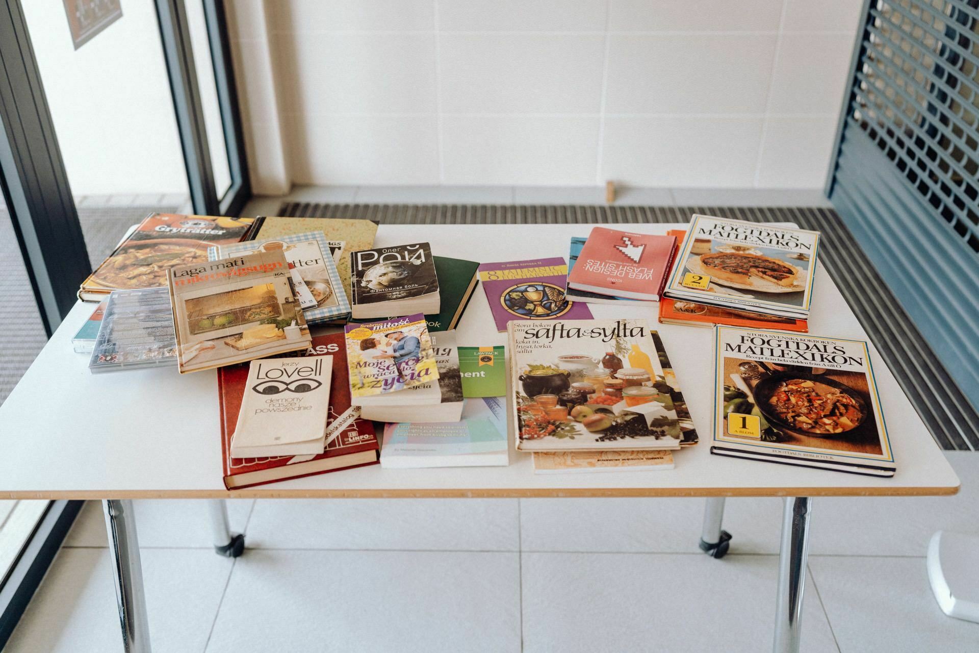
What's the z-distance of the purple book cover at pixel (530, 291) from the camera?
1.72 meters
Depth estimate for the red hardcover book at pixel (337, 447), please.
1.39 meters
In the actual world, the book cover with jars of preserves at pixel (593, 387) is how far from the book with food photograph at pixel (799, 402)?
0.26 meters
Seen from the camera, which is farther off, the book cover with jars of preserves at pixel (593, 387) or the pink book cover at pixel (624, 261)?
the pink book cover
How far does the camera sit from the book with food photograph at pixel (799, 402)?
1.46 meters
Please estimate how far the red hardcover book at pixel (337, 447) lies from the pink book cover at pixel (624, 261).
0.57 meters
Estimate the depth separation of the surface at (55, 307) relative to the surface at (786, 284).
0.44 meters
What's the camera depth reading for the surface at (147, 373)?
1.54 meters
